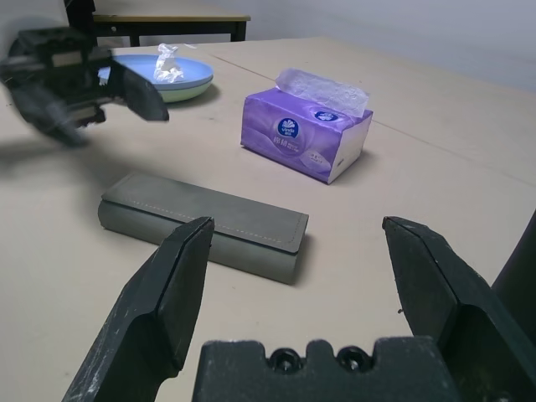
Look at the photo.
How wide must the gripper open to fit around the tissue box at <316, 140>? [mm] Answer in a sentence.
A gripper closing on the tissue box at <316, 140> needs an opening of about 75 mm.

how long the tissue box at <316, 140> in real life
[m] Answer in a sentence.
The true length of the tissue box at <316, 140>, not its pixel size, is 0.14 m.

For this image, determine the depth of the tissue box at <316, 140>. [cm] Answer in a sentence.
The estimated depth of the tissue box at <316, 140> from the camera is 34 cm.

